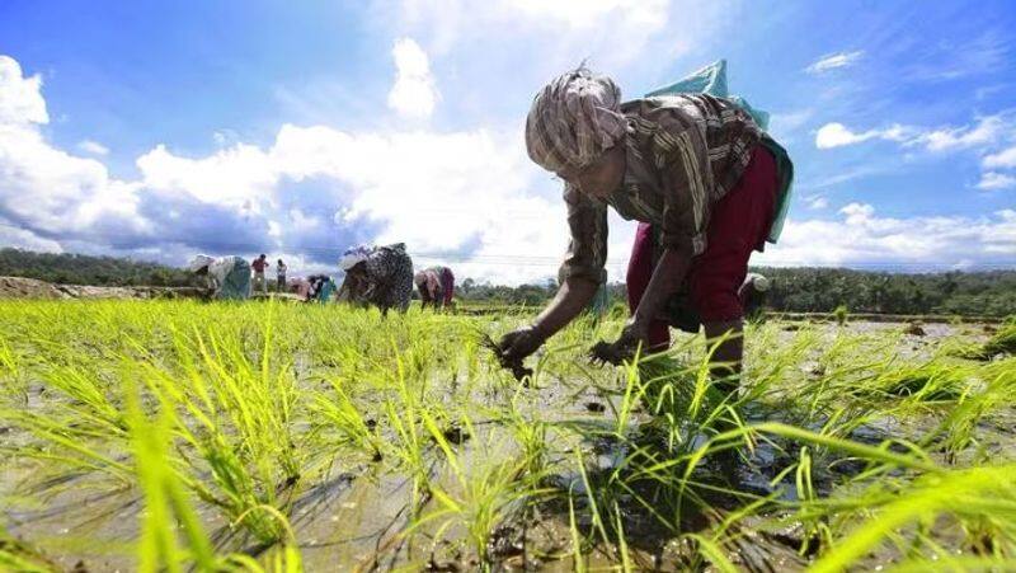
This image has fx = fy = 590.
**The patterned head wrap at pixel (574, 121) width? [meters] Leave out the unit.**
0.25

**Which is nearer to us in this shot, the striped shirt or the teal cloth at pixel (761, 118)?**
striped shirt

